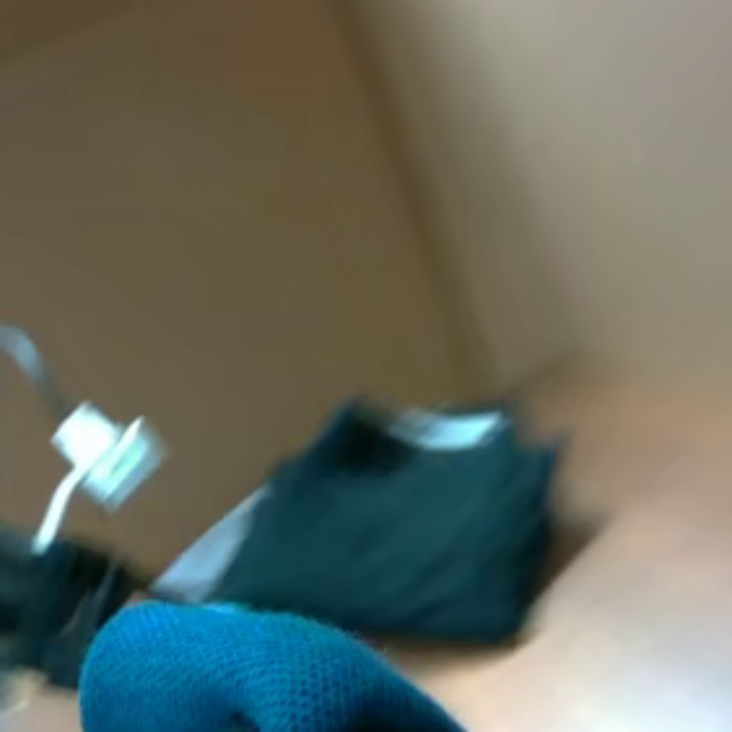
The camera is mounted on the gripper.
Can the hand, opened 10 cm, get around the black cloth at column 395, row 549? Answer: No
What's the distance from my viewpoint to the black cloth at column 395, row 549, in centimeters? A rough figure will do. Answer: About 71 cm
